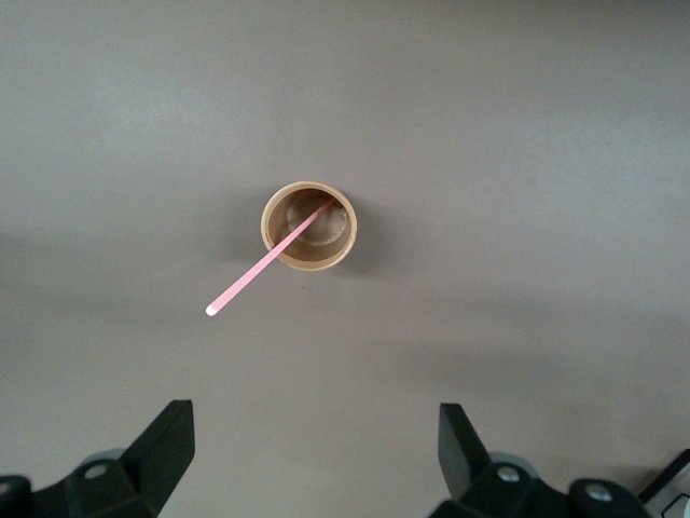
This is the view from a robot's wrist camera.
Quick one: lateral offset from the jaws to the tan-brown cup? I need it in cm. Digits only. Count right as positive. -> -1.8
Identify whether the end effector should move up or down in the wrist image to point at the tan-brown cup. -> up
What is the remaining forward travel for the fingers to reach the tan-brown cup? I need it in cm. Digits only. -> 32.7
